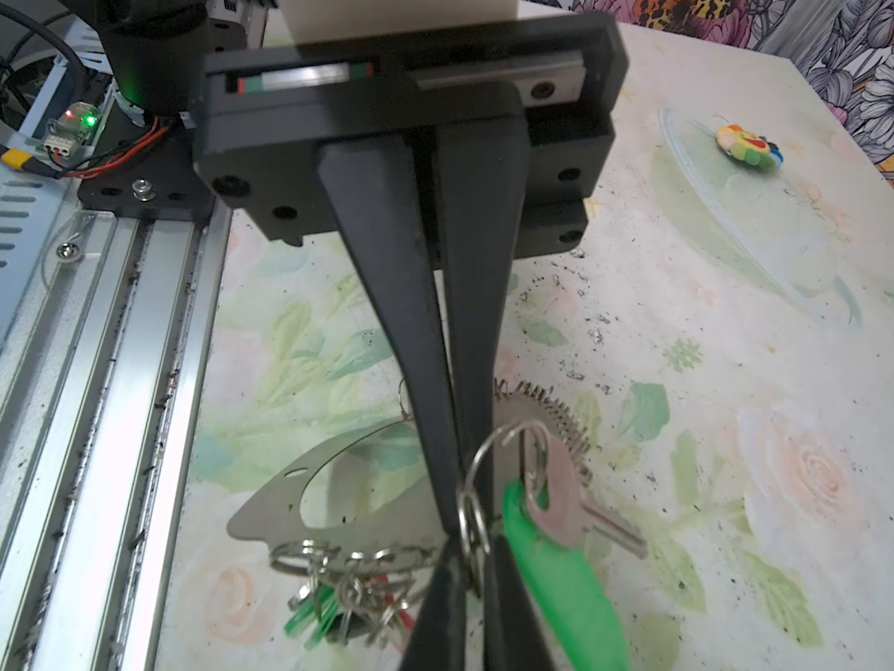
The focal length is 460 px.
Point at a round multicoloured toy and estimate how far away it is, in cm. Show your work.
Location: (745, 145)
Edge pixels: (717, 133), (780, 164)
Size in pixels = sqrt((780 - 717)^2 + (164 - 133)^2) = 70 px
True size ≈ 6.9 cm
Distance from the camera = focal length * true size / size in pixels = 460 * 6.9 / 70 = 45.3 cm
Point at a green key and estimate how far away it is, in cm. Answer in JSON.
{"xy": [562, 581], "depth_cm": 9.7}
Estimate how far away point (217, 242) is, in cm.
28.9
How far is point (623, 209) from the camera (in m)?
0.403
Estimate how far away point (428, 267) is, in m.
0.096
